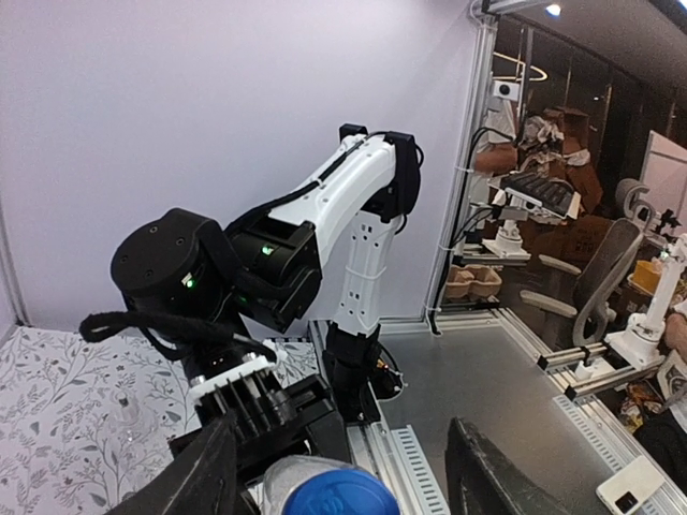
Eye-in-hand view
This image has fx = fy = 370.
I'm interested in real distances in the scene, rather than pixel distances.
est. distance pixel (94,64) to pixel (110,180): 0.23 meters.
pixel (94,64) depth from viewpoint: 0.52 meters.
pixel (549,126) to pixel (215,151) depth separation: 2.83 meters.
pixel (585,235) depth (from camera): 3.43 meters.
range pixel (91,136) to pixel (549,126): 4.20 meters.
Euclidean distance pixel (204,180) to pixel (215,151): 0.06 meters.
